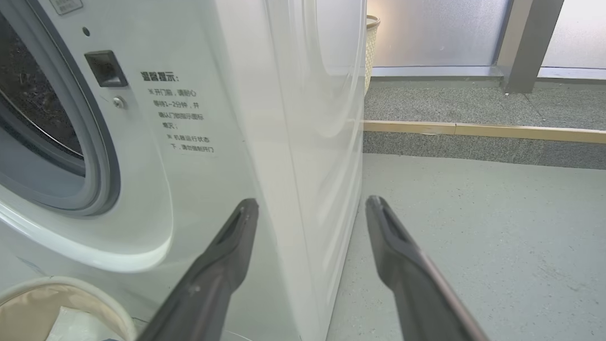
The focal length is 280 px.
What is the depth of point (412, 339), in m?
0.065
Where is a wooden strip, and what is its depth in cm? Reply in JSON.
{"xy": [514, 131], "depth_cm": 77.1}
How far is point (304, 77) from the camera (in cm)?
22.4
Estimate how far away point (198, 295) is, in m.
0.066
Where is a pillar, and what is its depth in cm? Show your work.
Location: (530, 22)
Opposite edges: (507, 19), (552, 34)
Span in the image = sqrt((552 - 507)^2 + (34 - 19)^2) = 47 px
Actual span ≈ 14.2 cm
Distance from the camera = focal length * actual span / span in the image = 280 * 14.2 / 47 = 84.6 cm
